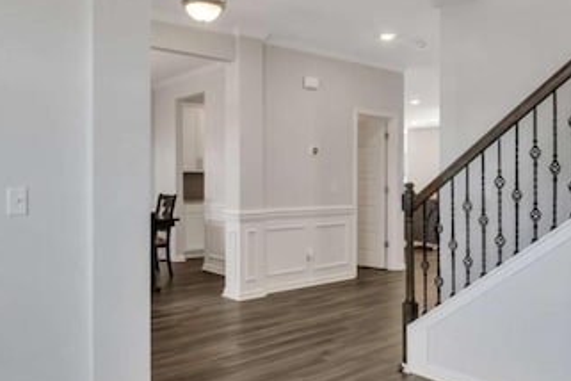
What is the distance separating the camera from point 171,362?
347 cm

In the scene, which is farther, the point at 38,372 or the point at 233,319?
the point at 233,319

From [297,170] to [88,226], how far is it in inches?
137

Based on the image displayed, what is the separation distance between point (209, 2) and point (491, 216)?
2595 millimetres

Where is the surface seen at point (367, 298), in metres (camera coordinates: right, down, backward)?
(0.84, 1.08, -5.20)

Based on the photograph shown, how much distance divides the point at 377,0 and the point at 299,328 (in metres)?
2.75

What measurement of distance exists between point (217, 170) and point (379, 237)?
2321 mm

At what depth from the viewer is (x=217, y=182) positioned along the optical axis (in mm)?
6703

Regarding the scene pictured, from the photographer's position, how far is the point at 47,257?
96.6 inches

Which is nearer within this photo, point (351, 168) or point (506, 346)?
point (506, 346)

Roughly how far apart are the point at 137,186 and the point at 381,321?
100 inches

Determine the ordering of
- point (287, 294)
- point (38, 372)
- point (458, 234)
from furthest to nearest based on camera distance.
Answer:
point (287, 294) > point (458, 234) > point (38, 372)

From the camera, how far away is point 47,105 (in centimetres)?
244

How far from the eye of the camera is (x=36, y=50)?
2.40 m

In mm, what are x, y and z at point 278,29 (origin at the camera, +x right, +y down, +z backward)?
(-50, -1603, -5191)

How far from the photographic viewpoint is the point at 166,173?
8.09 metres

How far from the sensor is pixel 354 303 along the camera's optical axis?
16.3ft

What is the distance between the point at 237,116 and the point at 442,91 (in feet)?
6.89

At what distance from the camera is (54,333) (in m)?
2.47

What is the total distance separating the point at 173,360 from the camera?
3506 millimetres

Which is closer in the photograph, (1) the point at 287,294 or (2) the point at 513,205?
(2) the point at 513,205

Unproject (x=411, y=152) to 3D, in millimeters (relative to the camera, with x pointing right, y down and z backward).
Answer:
(3107, -936, -12425)

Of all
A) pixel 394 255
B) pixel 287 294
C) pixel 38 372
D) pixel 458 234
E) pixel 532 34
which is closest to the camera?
pixel 38 372
